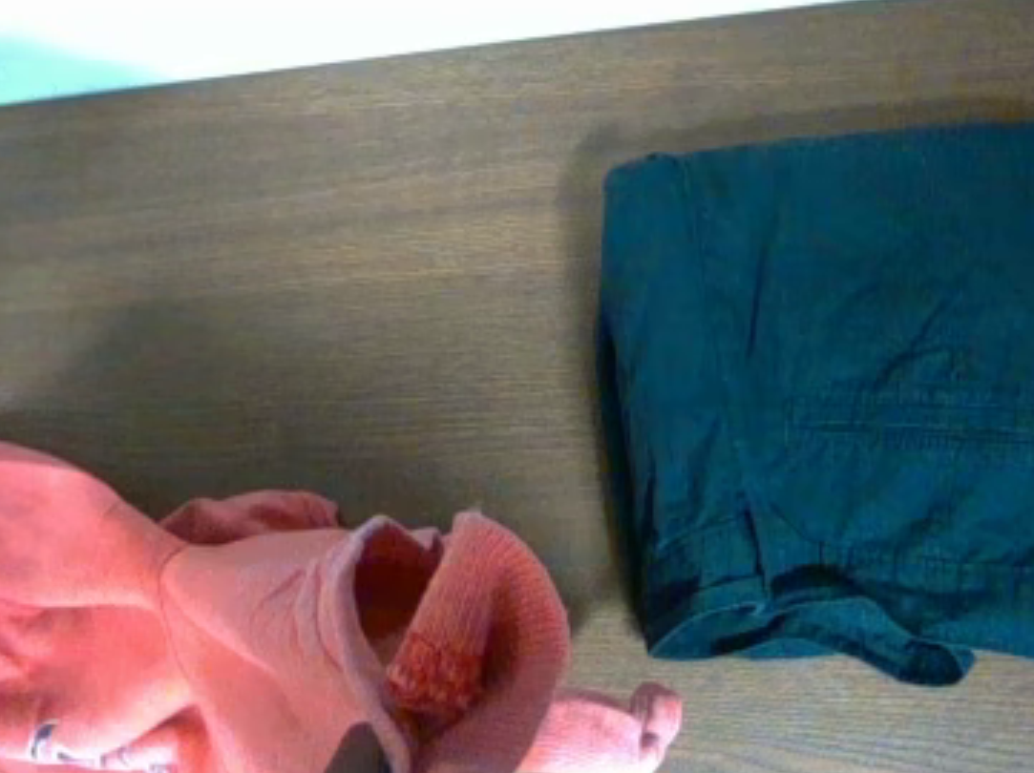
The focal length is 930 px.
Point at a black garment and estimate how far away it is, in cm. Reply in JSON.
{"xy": [955, 399], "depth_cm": 41.5}
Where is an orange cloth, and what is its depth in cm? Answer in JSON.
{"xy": [90, 657], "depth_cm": 45.9}
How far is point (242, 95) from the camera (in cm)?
58.3
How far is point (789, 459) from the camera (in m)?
0.437
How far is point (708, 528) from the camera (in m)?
0.405
